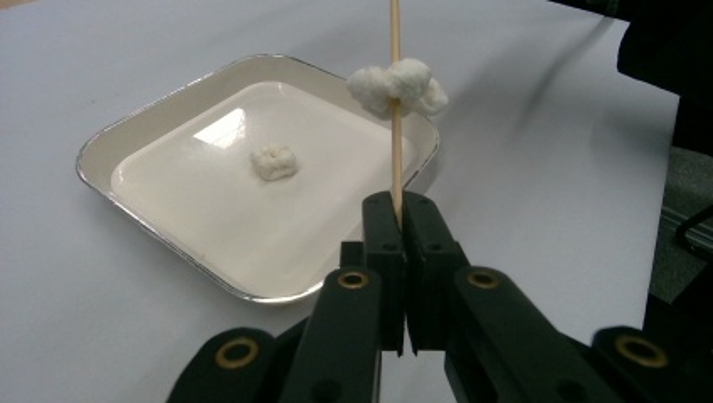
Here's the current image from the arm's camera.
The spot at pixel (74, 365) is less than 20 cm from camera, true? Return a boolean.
true
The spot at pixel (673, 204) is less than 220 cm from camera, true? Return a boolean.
true
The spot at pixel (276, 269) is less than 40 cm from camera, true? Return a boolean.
true
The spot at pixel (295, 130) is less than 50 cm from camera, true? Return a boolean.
true
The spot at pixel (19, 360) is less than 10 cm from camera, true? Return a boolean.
false
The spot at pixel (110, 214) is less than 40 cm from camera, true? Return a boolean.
true
